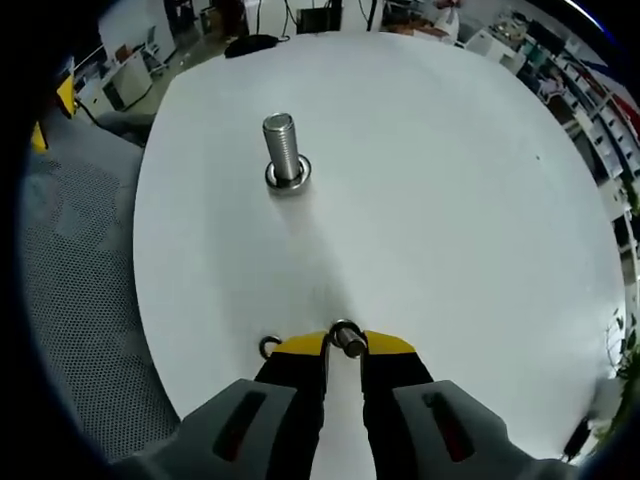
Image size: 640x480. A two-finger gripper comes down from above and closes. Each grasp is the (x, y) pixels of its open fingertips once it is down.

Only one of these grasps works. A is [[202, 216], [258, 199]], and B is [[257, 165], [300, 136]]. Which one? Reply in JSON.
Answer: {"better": "B", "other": "misses"}

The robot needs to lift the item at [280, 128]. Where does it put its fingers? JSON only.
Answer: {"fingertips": [[256, 161], [312, 148]]}

